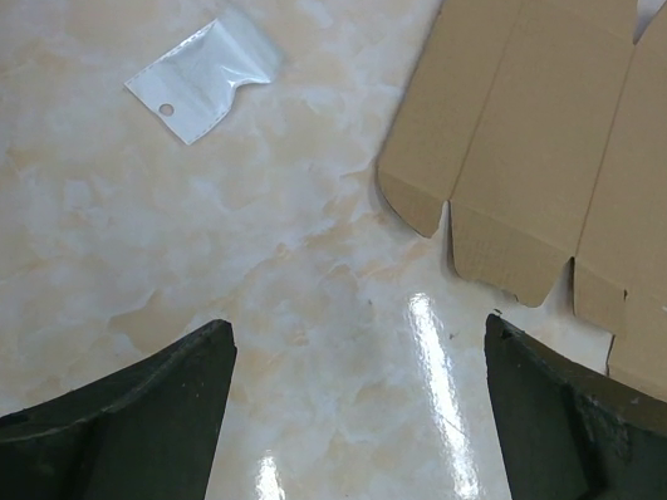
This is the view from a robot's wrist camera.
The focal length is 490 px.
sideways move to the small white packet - Left by 9.6 centimetres
